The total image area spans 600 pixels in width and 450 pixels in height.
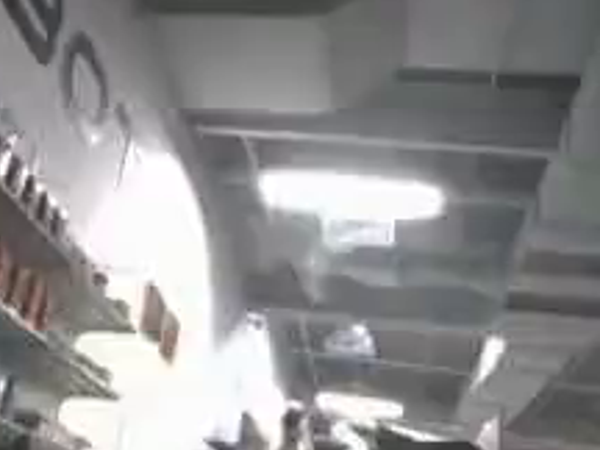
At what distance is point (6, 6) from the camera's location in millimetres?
3404

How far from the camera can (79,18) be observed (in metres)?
4.245

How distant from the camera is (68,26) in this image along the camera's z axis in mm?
4082

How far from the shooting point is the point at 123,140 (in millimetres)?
5032

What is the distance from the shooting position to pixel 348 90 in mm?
5961

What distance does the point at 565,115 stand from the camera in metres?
6.268

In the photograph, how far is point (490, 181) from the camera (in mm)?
7195
